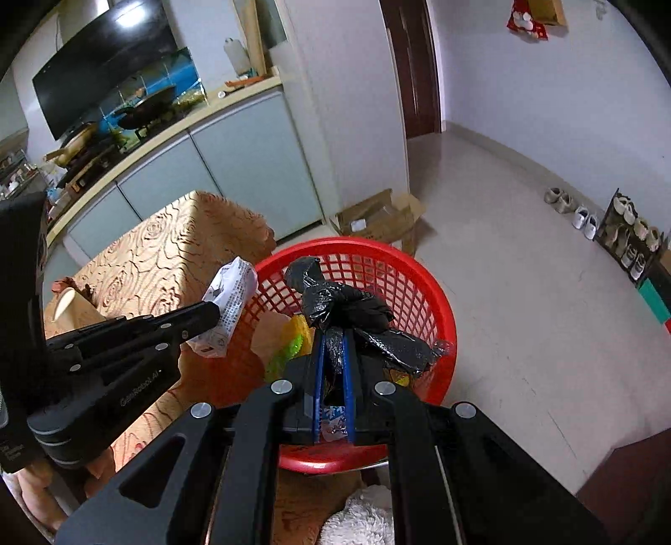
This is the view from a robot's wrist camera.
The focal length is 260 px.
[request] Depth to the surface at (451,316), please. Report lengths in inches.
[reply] 6.8 inches.
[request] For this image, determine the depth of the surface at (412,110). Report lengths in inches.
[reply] 64.8 inches.
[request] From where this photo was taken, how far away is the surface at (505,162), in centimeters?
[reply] 138.3 centimeters.
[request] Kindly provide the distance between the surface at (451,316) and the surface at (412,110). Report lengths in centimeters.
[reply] 204.6 centimeters.
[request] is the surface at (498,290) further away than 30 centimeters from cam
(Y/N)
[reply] Y.
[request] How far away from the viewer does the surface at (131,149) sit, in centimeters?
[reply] 74.2 centimeters.
